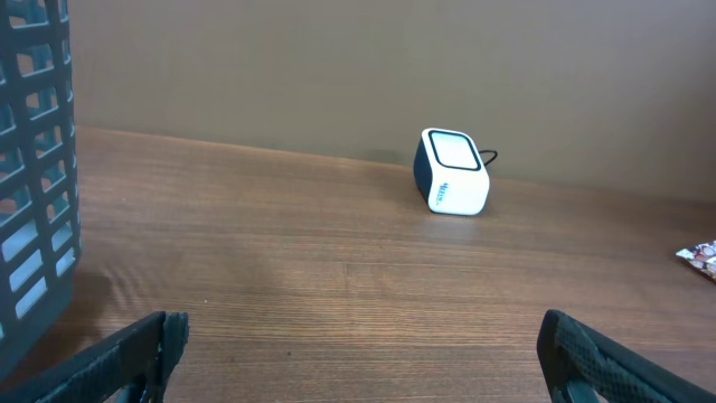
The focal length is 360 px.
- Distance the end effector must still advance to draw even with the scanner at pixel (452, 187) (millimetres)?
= 398
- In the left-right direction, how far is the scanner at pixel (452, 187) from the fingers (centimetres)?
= right by 13.2
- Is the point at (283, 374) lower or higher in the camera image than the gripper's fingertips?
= lower
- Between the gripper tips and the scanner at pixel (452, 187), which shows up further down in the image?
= the gripper tips
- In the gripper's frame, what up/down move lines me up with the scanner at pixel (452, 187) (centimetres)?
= down by 13.4
